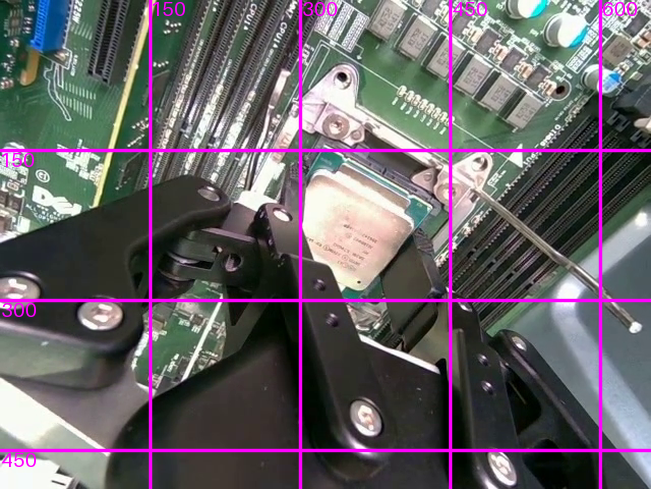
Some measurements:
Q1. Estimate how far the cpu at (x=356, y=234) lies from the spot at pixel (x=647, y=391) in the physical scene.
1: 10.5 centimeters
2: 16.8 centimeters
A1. 1

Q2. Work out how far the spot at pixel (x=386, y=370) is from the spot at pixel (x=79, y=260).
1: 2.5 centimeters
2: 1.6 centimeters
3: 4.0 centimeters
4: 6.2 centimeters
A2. 4

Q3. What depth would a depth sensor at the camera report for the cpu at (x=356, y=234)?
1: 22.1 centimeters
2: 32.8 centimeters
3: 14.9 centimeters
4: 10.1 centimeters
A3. 3

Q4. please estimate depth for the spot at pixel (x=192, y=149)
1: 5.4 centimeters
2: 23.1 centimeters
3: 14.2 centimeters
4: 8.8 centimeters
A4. 3

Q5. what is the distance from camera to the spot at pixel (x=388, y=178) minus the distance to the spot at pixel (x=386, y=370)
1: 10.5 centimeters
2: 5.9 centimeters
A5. 2

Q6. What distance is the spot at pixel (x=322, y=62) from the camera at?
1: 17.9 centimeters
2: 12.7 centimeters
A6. 2

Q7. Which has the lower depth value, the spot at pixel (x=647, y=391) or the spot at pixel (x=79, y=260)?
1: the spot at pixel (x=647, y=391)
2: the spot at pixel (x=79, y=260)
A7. 2

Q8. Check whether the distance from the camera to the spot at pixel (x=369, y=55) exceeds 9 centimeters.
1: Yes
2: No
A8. 1

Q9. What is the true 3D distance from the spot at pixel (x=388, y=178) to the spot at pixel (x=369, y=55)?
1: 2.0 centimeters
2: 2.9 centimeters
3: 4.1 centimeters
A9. 3

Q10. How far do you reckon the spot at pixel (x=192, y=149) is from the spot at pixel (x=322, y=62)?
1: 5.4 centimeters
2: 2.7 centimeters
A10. 1

